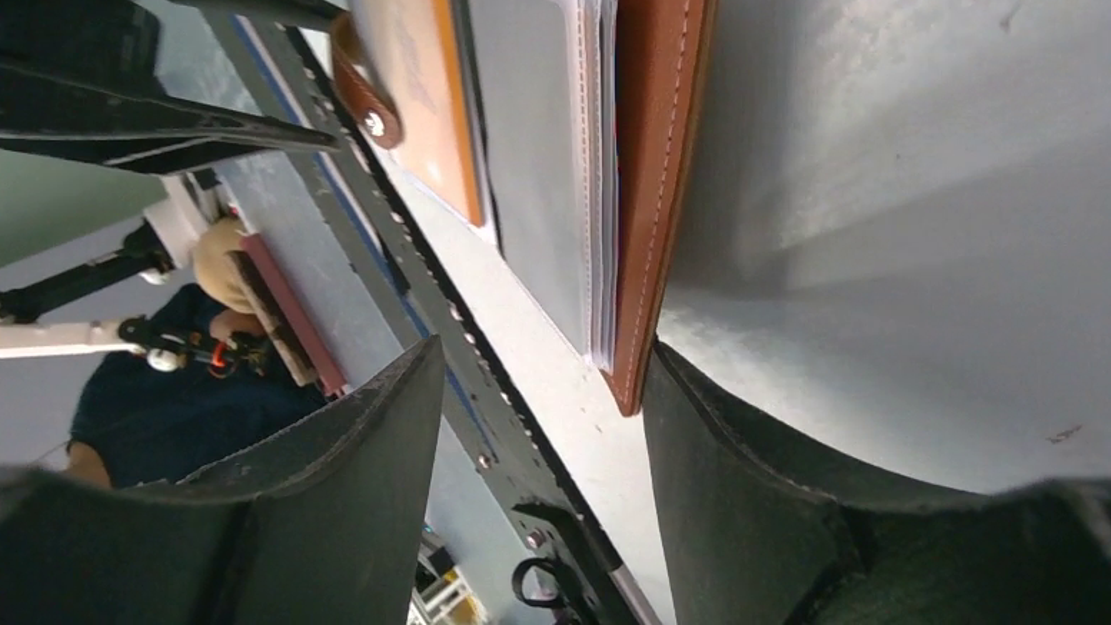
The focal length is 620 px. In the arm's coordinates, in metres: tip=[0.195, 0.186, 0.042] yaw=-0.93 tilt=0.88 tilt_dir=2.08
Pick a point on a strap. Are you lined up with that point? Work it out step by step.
Strap: at (371, 109)
Where the gripper would land if lowered straight down: (574, 329)
Gap right in the image ≈ -0.115 m
Gap up in the image ≈ 0.008 m
Image right, in the arm's axes = (cos(yaw), sin(yaw)) = (cos(-0.93), sin(-0.93)) = (0.598, -0.802)
Image up, in the arm's axes = (-sin(yaw), cos(yaw)) = (0.802, 0.598)
Move = gap right · image right + gap up · image up = -0.115 · (0.598, -0.802) + 0.008 · (0.802, 0.598) = (-0.062, 0.097) m
New position = tip + move = (0.195, 0.186) + (-0.062, 0.097) = (0.133, 0.283) m
Length of the move = √((-0.062)² + 0.097²) = 0.115 m
Lined up (within 0.02 m)? 0.115 ≥ 0.02, so no
